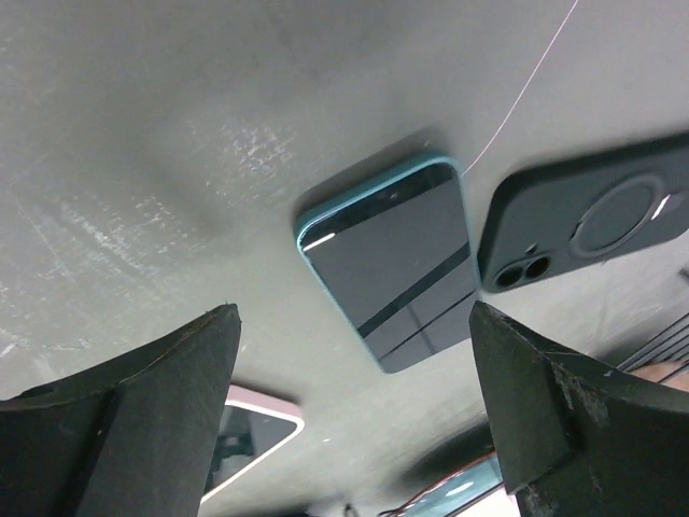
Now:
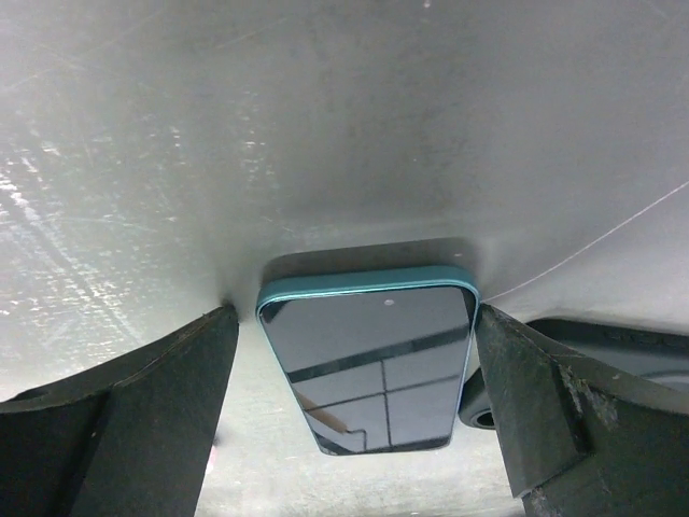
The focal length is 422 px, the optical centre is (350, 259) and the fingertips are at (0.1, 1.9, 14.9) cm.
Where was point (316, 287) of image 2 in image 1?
[333, 208]
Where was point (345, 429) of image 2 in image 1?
[397, 339]
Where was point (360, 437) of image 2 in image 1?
[412, 345]
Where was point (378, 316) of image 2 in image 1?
[390, 212]
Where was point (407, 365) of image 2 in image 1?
[424, 253]
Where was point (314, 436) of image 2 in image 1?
[376, 361]
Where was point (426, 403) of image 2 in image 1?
[452, 286]
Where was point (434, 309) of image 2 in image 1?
[427, 192]
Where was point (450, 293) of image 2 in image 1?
[435, 171]
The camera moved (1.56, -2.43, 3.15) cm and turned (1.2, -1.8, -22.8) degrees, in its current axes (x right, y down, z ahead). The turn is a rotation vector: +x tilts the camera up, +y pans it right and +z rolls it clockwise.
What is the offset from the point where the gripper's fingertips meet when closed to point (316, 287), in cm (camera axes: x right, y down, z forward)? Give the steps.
Match in image 1: (333, 208)
Lens distortion: small
With the camera's turn undone = (333, 208) rotated by (-1.2, 1.8, 22.8) degrees = (365, 217)
Disparity in y = 217 - 287 = -70 px
Pixels from centre = 217 - 259 = -42 px
Depth = (focal length · move down - pixels from centre · move ahead) / disparity = (422 · (-2.43) - (-42) · 3.15) / (-70) = (-1025.46 - (-132.3)) / (-70) = -893.16 / (-70) = 12.8 cm
Right of the camera = (x - centre x) · depth / focal length = (316 - 350) · 12.8 / 422 = -1.0 cm
Down from the camera = (y - centre y) · depth / focal length = (287 - 259) · 12.8 / 422 = 0.8 cm
From the fingertips = (right, down, depth) - fingertips = (-1.0, 0.8, 12.8) - (0.1, 1.9, 14.9) = (-1.1, -1.1, -2.1) cm
Would closing now pinch that exact spot? no
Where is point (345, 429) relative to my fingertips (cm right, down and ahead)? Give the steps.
Match in image 1: (397, 339)
Lens distortion: small
With the camera's turn undone = (397, 339) rotated by (-1.2, 1.8, 22.8) degrees = (374, 363)
Disparity in y = 363 - 429 = -66 px
Pixels from centre = 363 - 259 = 104 px
Depth = (focal length · move down - pixels from centre · move ahead) / disparity = (422 · (-2.43) - 104 · 3.15) / (-66) = (-1025.46 - 327.6) / (-66) = -1353.06 / (-66) = 20.5 cm
Right of the camera = (x - centre x) · depth / focal length = (345 - 350) · 20.5 / 422 = -0.2 cm
Down from the camera = (y - centre y) · depth / focal length = (429 - 259) · 20.5 / 422 = 8.3 cm
From the fingertips = (right, down, depth) - fingertips = (-0.2, 8.3, 20.5) - (0.1, 1.9, 14.9) = (-0.3, 6.4, 5.6) cm
Would closing now pinch that exact spot? no
